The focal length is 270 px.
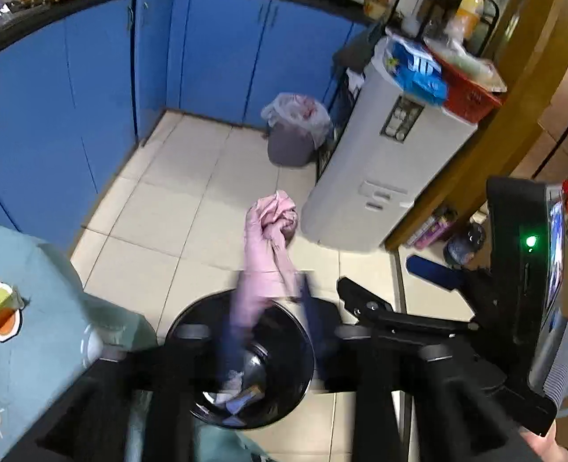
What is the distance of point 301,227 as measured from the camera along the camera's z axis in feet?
3.74

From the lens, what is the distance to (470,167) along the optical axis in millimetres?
810

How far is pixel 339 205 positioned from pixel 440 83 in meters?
0.53

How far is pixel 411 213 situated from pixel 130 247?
1.08 metres

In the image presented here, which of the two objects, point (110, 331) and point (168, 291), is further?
point (168, 291)

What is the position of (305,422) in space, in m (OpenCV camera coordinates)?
(0.074, 0.589, 0.690)

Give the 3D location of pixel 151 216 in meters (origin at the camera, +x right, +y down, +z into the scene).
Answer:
(-0.509, -0.053, 0.967)

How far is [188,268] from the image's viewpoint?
35.16 inches

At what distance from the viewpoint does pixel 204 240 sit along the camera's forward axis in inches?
38.36

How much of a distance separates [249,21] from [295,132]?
0.56 m

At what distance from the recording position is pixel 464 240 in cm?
113.8

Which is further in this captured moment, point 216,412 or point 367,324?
point 216,412

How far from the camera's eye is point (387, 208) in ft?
3.00

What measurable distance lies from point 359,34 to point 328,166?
65.8 centimetres

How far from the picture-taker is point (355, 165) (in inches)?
31.61

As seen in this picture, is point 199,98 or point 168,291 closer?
point 168,291

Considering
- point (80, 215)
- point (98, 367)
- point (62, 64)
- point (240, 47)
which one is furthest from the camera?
point (240, 47)

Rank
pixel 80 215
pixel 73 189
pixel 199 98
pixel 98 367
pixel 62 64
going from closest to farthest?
pixel 98 367 < pixel 62 64 < pixel 73 189 < pixel 80 215 < pixel 199 98

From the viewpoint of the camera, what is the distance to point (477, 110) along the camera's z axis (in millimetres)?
555

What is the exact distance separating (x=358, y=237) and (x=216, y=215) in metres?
0.57

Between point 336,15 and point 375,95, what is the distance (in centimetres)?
62.6

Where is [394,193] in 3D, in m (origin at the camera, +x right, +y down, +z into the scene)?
(0.371, -0.122, 0.854)

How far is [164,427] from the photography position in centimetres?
5.1
